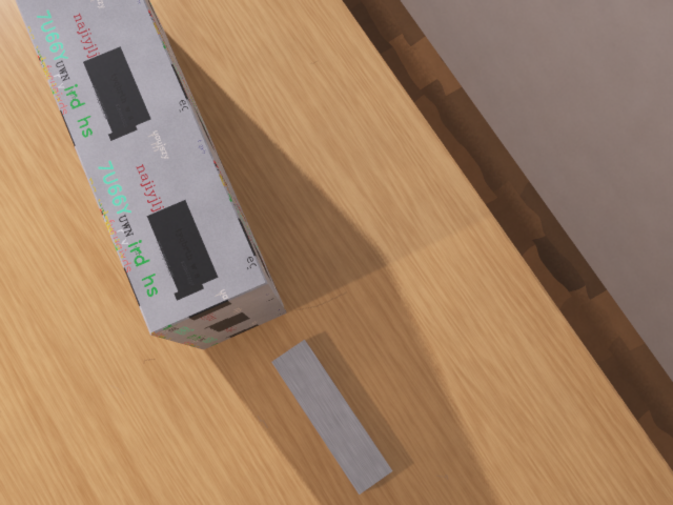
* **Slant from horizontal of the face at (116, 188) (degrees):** 0°
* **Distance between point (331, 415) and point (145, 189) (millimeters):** 189 millimeters
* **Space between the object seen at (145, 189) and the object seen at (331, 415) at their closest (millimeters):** 20 millimeters
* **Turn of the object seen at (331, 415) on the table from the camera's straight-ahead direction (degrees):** 35°
